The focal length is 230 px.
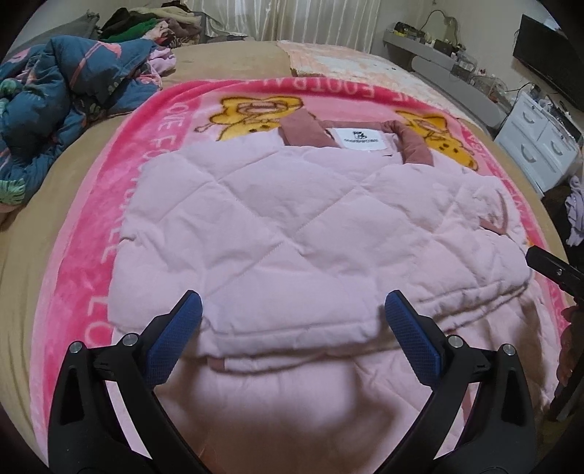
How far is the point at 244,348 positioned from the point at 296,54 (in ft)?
3.625

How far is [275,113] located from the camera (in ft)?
1.245

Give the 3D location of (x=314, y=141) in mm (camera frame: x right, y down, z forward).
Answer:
(27, -109, 255)

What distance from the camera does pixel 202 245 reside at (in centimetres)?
13.3

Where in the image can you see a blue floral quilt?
(62, 95)

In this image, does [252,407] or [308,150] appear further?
[308,150]

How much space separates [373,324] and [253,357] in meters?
0.072

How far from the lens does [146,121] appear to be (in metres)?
0.343

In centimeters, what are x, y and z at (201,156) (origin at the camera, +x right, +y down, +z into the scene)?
(-8.1, -6.7, 18.1)

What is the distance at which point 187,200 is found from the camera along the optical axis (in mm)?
152

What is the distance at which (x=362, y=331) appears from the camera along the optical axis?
0.109m

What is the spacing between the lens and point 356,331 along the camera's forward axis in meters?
0.109

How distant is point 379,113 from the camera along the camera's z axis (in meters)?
0.427

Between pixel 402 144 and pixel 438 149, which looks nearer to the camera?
pixel 402 144

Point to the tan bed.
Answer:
[44, 204]

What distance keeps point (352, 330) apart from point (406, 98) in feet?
1.929

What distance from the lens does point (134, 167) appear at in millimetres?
278

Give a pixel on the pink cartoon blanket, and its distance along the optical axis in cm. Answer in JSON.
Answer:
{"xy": [146, 153], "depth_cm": 29.6}

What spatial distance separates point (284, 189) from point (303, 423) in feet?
0.544

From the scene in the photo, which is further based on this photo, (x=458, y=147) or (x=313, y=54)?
(x=313, y=54)
